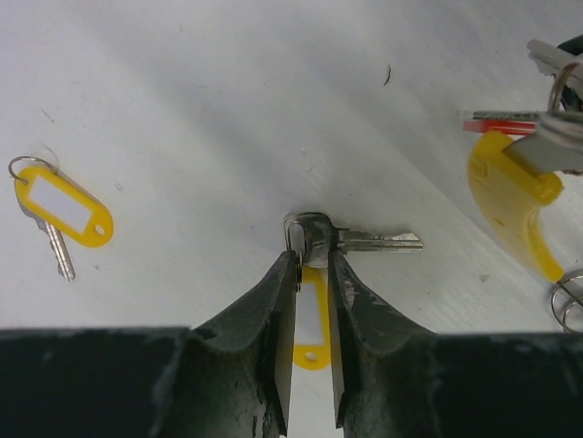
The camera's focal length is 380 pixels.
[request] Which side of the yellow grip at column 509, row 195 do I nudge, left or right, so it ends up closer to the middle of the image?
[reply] right
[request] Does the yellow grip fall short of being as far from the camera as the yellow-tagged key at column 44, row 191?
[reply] yes
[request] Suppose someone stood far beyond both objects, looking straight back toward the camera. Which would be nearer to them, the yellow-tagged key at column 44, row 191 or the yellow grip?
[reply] the yellow-tagged key
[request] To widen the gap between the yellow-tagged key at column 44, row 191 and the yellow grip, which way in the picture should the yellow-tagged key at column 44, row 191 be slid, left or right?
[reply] left
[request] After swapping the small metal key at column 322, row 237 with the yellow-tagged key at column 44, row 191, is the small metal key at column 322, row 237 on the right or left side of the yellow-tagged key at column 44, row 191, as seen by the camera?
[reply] left
